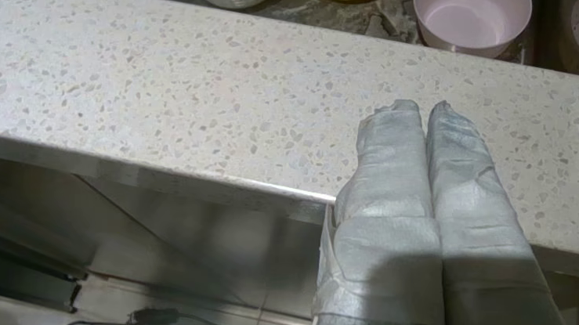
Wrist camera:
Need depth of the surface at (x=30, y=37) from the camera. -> 30.2 centimeters
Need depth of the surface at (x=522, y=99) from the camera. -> 25.0 centimeters
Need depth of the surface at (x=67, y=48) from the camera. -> 29.6 centimeters
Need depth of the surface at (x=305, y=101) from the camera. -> 26.5 centimeters
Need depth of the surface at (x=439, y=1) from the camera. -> 54.0 centimeters
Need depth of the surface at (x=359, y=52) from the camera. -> 27.3 centimeters
